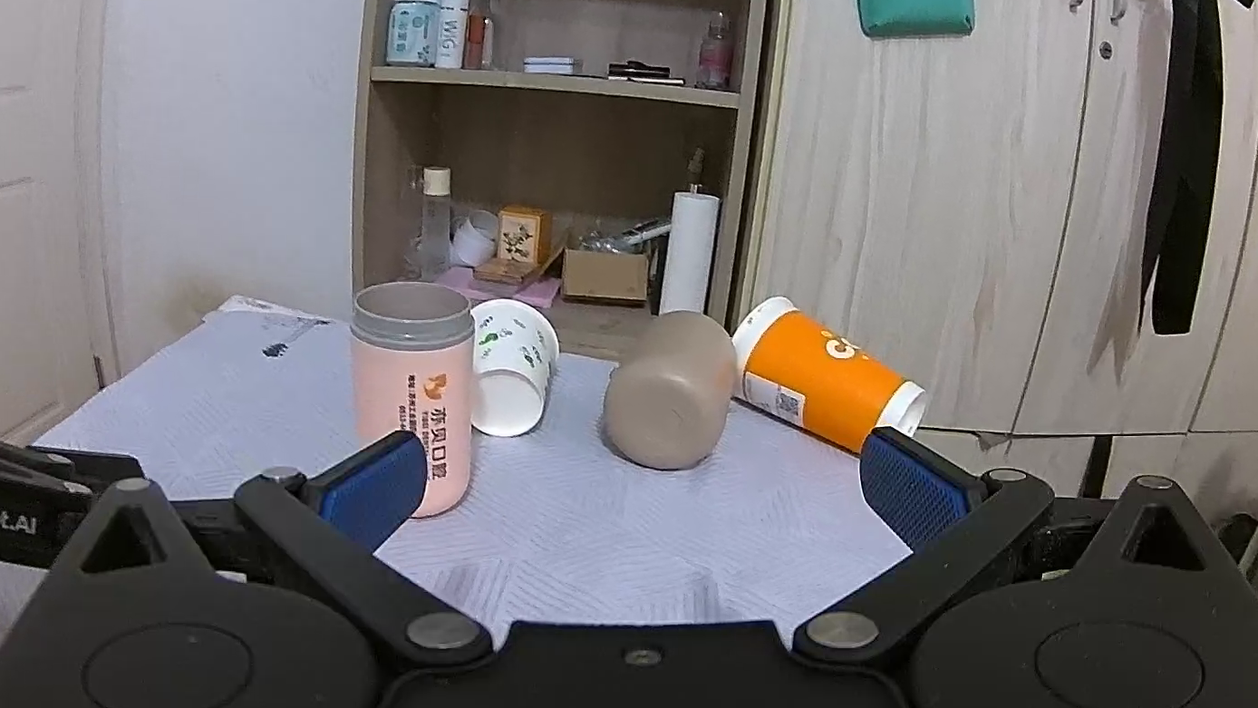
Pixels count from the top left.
> Which direction, left or right, must x grow across the image so that the upright pink cup at pixel <414, 399> gets a smaller x than the orange cup at pixel <817, 376>?
Right
> If the robot grabbed at the view's centre and missed the upright pink cup at pixel <414, 399>, on which side of the upright pink cup at pixel <414, 399> did that attempt land, left or right?
Right
> Which way would a fan aimed from the white paper cup at pixel <514, 381> at the orange cup at pixel <817, 376> push the air, right or left as seen by the camera?
Right
